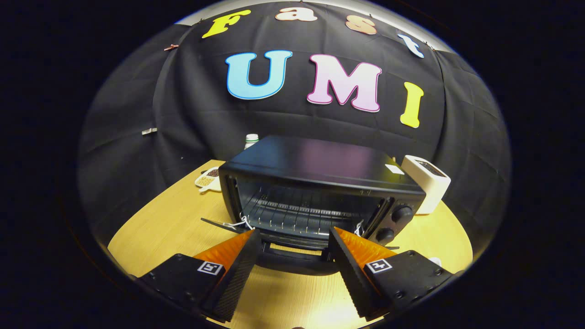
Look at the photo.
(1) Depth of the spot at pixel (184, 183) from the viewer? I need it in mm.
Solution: It's about 470 millimeters away.
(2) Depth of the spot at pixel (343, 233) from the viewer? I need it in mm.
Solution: It's about 127 millimeters away.
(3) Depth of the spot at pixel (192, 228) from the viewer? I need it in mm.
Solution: It's about 283 millimeters away.
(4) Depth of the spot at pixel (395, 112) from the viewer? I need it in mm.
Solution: It's about 618 millimeters away.
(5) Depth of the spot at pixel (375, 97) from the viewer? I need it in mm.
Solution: It's about 594 millimeters away.
